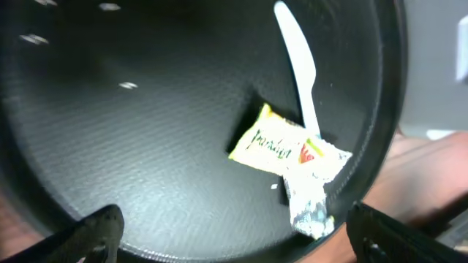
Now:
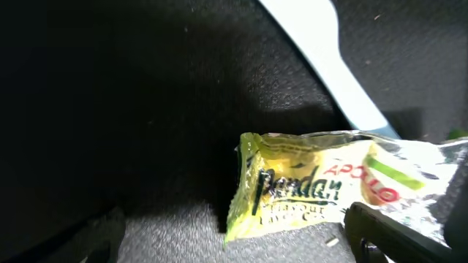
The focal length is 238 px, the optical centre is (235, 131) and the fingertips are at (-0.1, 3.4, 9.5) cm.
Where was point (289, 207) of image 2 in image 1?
[263, 152]
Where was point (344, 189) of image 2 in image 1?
[291, 154]
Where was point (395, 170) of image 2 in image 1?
[317, 147]
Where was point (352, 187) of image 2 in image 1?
[295, 154]
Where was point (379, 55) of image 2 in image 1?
[327, 103]
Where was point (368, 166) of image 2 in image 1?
[306, 143]
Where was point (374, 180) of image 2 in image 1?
[306, 150]
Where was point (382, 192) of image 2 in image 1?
[308, 156]
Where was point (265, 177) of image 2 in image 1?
[260, 132]
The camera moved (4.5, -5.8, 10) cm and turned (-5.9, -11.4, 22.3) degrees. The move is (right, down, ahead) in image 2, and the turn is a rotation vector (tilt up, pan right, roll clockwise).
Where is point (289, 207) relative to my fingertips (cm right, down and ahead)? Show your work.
In image 1: (263, 152)
Lens distortion: small
Without the rotation = (263, 152) rotated by (5.9, 11.4, -22.3) degrees = (313, 106)
Disparity in y = 106 - 207 = -101 px
Pixels from centre = 106 - 131 = -25 px
Depth = (focal length · move down - pixels from centre · move ahead) / disparity = (238 · (-5.8) - (-25) · 10) / (-101) = (-1380.4 - (-250)) / (-101) = -1130.4 / (-101) = 11.2 cm
Right of the camera = (x - centre x) · depth / focal length = (289 - 235) · 11.2 / 238 = 2.5 cm
Down from the camera = (y - centre y) · depth / focal length = (207 - 131) · 11.2 / 238 = 3.6 cm
Offset = (right, down, depth) - fingertips = (2.5, 3.6, 11.2) - (-0.1, 3.4, 9.5) = (2.6, 0.2, 1.7) cm
Is that point where the fingertips would close? maybe
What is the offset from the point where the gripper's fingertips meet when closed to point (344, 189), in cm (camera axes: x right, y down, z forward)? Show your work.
In image 1: (291, 154)
Lens distortion: small
Without the rotation = (291, 154) rotated by (5.9, 11.4, -22.3) degrees = (343, 97)
Disparity in y = 97 - 189 = -92 px
Pixels from centre = 97 - 131 = -34 px
Depth = (focal length · move down - pixels from centre · move ahead) / disparity = (238 · (-5.8) - (-34) · 10) / (-92) = (-1380.4 - (-340)) / (-92) = -1040.4 / (-92) = 11.3 cm
Right of the camera = (x - centre x) · depth / focal length = (344 - 235) · 11.3 / 238 = 5.2 cm
Down from the camera = (y - centre y) · depth / focal length = (189 - 131) · 11.3 / 238 = 2.8 cm
Offset = (right, down, depth) - fingertips = (5.2, 2.8, 11.3) - (-0.1, 3.4, 9.5) = (5.3, -0.6, 1.8) cm
Is that point where the fingertips would close? no
